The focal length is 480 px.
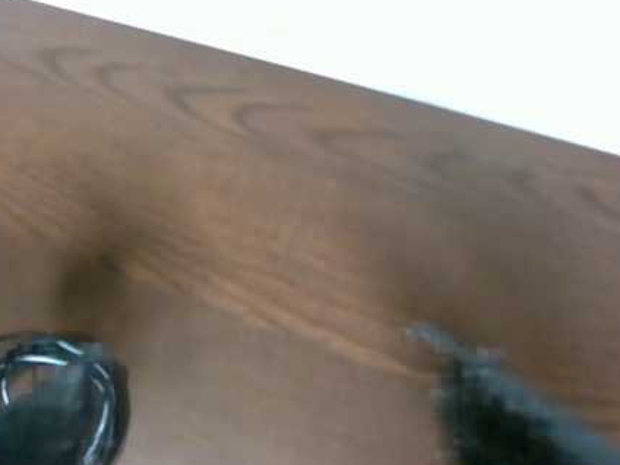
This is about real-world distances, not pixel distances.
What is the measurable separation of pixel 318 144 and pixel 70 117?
30.8 cm

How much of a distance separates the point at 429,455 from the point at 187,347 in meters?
0.226

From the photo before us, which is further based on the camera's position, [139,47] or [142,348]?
[139,47]

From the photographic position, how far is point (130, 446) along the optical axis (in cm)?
38.3

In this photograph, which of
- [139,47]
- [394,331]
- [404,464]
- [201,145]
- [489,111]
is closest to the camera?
[404,464]

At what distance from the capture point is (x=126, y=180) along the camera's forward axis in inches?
20.46

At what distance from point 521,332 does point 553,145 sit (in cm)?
25.1

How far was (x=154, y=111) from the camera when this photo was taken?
22.64 inches

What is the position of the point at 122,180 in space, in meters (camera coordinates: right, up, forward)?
(-0.214, 0.059, 0.519)

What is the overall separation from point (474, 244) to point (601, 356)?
0.485ft

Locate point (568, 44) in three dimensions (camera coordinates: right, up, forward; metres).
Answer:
(0.259, 0.190, 0.503)

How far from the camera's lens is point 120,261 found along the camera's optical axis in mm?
468

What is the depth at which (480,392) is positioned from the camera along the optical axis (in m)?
0.083

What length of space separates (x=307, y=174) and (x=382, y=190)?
0.279 feet

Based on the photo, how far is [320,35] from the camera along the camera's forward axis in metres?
0.582

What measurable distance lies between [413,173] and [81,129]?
40.0cm

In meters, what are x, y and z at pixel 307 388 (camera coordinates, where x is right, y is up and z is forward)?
(-0.003, -0.137, 0.421)

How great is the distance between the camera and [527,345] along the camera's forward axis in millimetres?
459

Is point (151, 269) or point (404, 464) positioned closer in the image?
point (404, 464)

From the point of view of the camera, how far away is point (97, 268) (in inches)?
18.17

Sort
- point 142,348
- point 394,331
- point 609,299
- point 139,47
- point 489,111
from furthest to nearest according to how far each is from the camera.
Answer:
point 139,47 → point 489,111 → point 609,299 → point 394,331 → point 142,348

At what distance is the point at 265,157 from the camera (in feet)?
1.811

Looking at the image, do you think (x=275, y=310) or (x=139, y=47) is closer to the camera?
(x=275, y=310)
